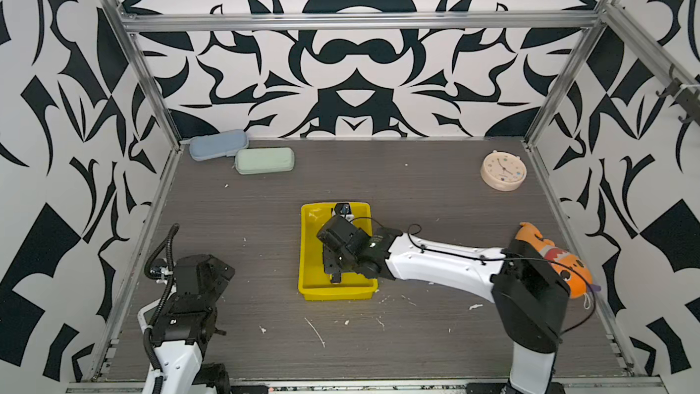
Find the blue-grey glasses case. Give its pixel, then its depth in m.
(201, 147), 1.183 m
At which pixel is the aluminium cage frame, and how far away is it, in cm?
(593, 20), 94.4 cm
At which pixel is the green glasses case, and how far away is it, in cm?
(271, 159), 114.5 cm
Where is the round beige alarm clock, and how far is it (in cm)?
(501, 171), 112.4 cm
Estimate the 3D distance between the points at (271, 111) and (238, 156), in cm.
17.7
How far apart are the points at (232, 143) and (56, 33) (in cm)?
51.9
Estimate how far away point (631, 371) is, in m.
0.828
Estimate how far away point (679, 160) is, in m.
0.743
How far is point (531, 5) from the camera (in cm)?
95.0
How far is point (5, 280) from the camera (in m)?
0.633
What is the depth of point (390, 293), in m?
0.907
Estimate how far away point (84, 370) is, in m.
0.830
